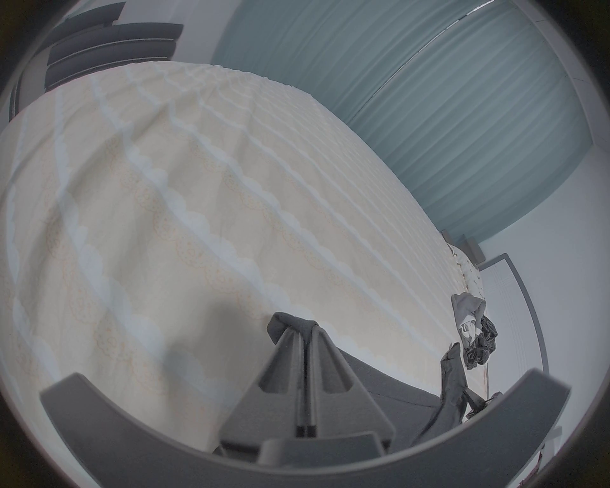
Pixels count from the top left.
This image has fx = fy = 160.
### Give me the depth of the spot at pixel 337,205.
Somewhere near 258 millimetres.

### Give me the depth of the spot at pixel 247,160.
Somewhere near 185 millimetres.

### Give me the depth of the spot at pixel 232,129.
Somewhere near 200 millimetres.

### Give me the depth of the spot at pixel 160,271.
Somewhere near 86 millimetres.

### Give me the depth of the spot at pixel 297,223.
Somewhere near 183 millimetres.

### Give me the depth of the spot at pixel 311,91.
Somewhere near 1026 millimetres.

